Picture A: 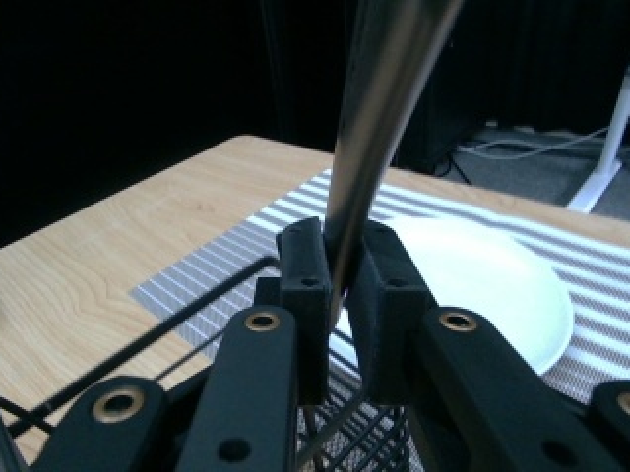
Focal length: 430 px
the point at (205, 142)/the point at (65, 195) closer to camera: The point at (65, 195).
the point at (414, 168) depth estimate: 67 in.
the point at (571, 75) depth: 71 in.
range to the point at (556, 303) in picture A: 12 in.
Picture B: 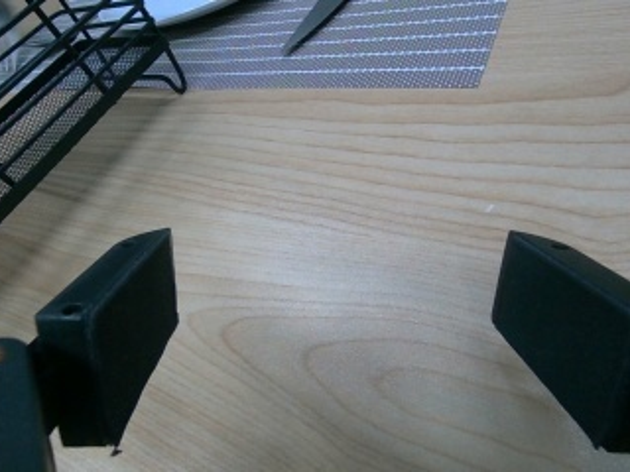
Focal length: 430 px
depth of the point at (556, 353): 3 in.
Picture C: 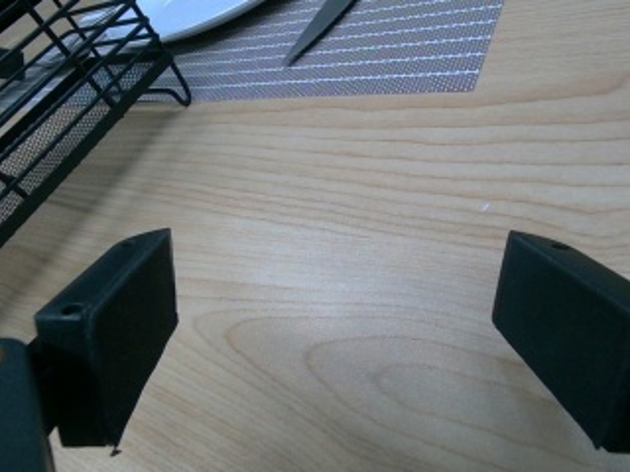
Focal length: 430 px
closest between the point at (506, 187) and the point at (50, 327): The point at (50, 327).
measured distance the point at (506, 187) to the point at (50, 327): 5 in.
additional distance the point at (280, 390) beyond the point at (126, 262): 2 in.
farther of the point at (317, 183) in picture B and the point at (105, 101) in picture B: The point at (105, 101) in picture B.
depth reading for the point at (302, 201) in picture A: 20 in.
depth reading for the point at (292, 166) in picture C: 7 in.
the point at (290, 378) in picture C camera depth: 5 in.
